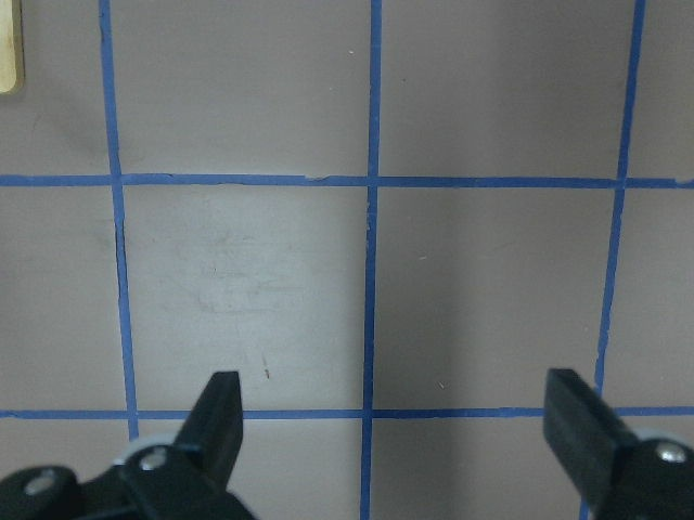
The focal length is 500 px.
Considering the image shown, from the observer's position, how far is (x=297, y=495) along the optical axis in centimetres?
51.7

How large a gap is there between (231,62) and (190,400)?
0.325 m

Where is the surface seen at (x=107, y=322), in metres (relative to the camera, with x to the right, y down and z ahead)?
(-0.233, 0.058, 0.485)

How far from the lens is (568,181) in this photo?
1.580 ft

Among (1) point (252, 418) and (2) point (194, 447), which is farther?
(1) point (252, 418)

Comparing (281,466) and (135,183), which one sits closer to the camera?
(135,183)

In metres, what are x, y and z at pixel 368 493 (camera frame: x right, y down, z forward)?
(0.019, 0.239, 0.520)

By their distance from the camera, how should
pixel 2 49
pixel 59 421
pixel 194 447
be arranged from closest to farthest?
pixel 194 447 → pixel 2 49 → pixel 59 421

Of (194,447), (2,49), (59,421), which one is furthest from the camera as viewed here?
(59,421)

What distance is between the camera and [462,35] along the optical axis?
460 millimetres

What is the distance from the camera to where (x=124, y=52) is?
0.451 metres

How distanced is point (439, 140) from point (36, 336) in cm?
43.0

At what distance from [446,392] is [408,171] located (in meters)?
0.223

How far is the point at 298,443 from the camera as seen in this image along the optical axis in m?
0.509

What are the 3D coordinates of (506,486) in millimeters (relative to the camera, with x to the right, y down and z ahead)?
(164, 235, 524)

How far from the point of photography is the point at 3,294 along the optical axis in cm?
47.8

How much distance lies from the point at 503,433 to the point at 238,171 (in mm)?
372

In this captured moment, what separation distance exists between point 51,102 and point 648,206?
1.869 feet

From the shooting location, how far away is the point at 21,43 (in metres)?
0.444

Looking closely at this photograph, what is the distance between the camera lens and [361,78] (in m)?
0.462

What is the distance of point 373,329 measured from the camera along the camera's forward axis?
495 millimetres

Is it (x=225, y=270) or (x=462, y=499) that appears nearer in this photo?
(x=225, y=270)

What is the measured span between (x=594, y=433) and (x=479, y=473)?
454mm
